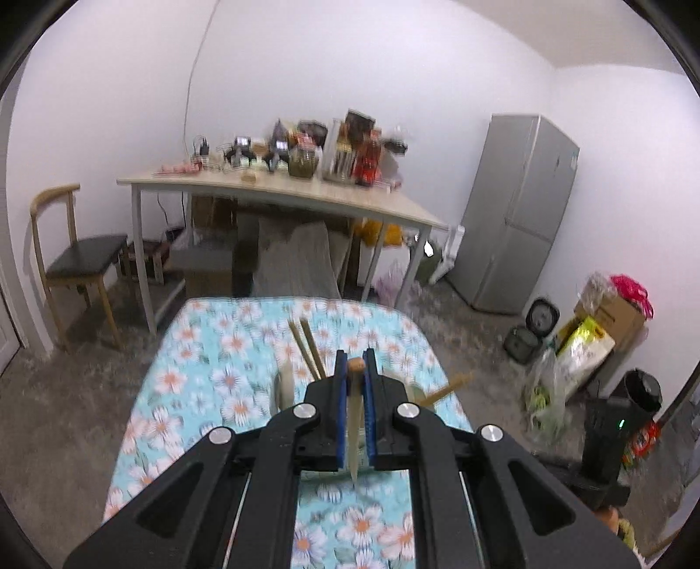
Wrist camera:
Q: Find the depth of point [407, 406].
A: 0.078 m.
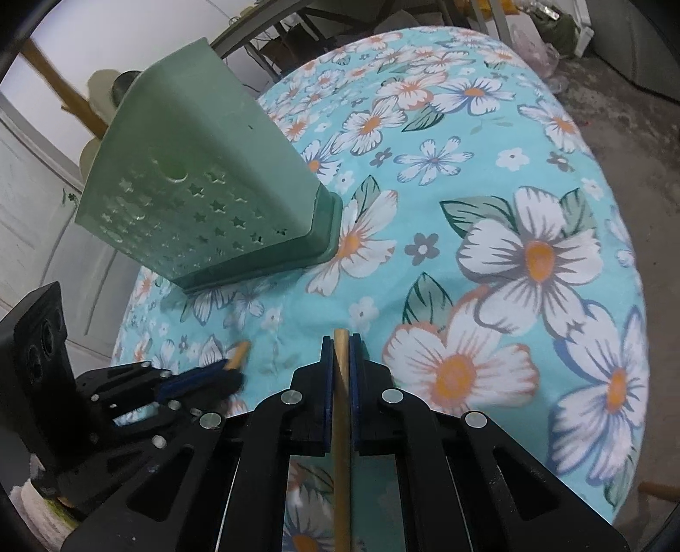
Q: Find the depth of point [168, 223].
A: 0.140 m.
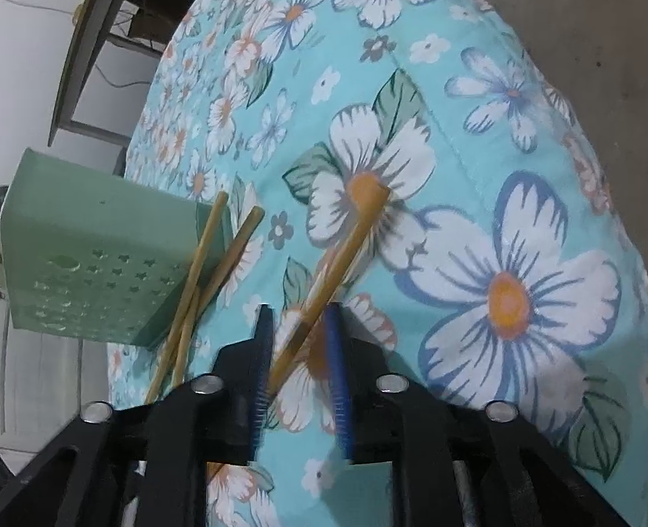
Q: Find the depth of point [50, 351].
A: 1.270 m.
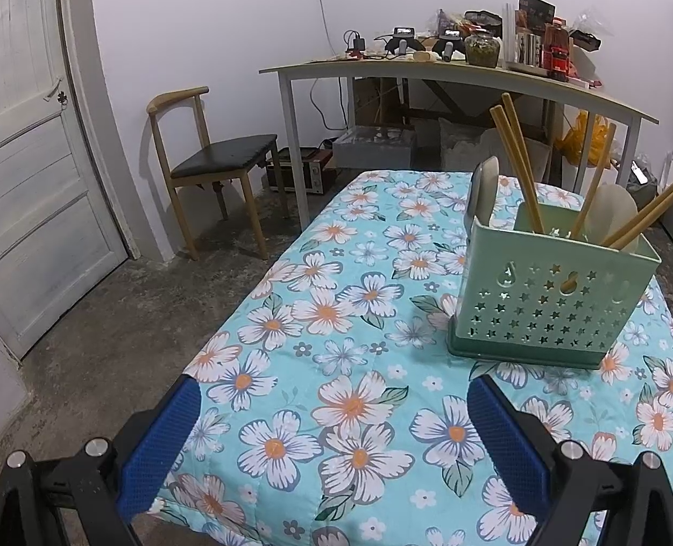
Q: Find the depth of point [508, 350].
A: 0.283 m.
